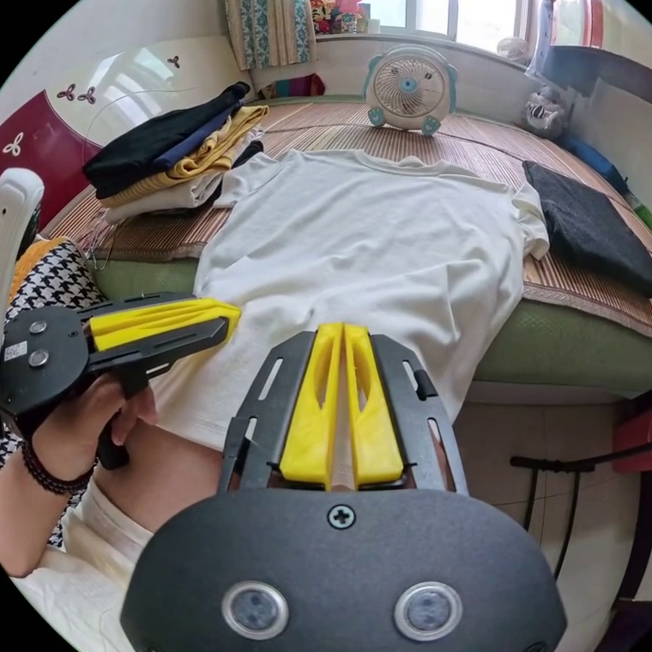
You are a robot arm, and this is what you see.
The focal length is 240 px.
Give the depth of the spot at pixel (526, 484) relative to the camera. Approx. 499 millimeters
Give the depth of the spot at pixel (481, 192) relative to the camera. Approx. 404 millimeters
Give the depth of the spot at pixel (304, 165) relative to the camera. Approx. 496 millimeters
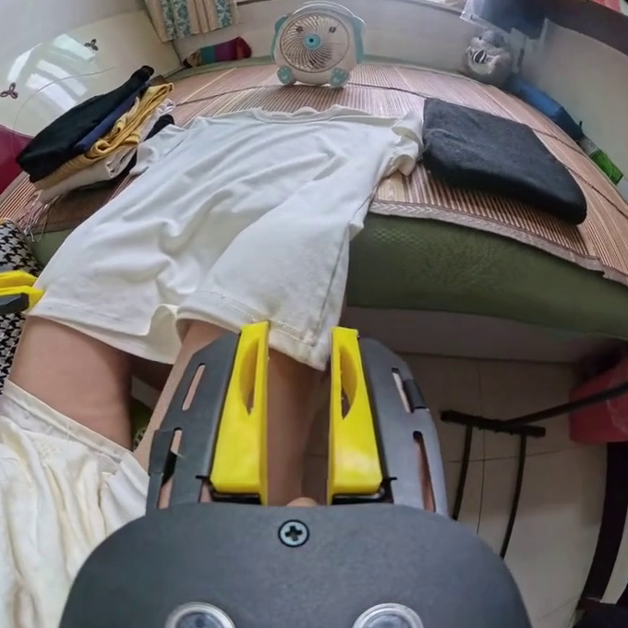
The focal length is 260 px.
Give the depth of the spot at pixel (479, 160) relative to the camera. Approx. 365 millimeters
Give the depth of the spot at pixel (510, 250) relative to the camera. Approx. 338 millimeters
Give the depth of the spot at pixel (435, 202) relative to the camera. Approx. 366 millimeters
